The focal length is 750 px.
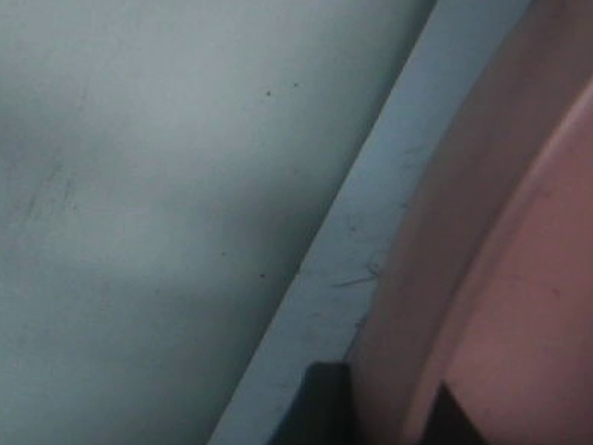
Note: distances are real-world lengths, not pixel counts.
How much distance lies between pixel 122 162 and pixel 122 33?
26mm

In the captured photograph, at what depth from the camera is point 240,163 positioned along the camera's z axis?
0.580 ft

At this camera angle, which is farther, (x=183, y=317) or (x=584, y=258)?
(x=183, y=317)

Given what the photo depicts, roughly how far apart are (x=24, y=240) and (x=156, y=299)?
0.033 meters

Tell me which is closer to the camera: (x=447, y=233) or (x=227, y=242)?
(x=447, y=233)

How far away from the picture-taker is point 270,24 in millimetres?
169

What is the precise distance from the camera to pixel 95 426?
0.595 feet

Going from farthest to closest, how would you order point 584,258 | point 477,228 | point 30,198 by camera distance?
point 30,198 → point 584,258 → point 477,228

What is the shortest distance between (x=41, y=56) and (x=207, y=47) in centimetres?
3.3

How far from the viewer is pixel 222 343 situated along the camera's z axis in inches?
7.55

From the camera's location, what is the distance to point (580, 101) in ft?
0.247

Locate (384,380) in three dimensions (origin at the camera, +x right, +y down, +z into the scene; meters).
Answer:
(0.011, 0.020, 0.094)

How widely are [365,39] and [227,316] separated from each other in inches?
3.00

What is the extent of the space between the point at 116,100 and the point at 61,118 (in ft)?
0.037

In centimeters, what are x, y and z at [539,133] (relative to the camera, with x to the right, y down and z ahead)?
(2.6, -0.9, 7.8)

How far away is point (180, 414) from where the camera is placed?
0.631 ft

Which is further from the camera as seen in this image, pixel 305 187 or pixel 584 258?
pixel 305 187

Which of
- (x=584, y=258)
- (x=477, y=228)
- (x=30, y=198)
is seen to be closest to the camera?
(x=477, y=228)

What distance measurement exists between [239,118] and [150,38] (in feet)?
0.088

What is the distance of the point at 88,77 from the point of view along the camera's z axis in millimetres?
153

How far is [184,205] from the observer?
174mm

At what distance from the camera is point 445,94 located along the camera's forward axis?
5.73 inches

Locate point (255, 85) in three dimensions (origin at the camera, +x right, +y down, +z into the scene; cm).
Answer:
(-0.9, -3.1, 17.2)
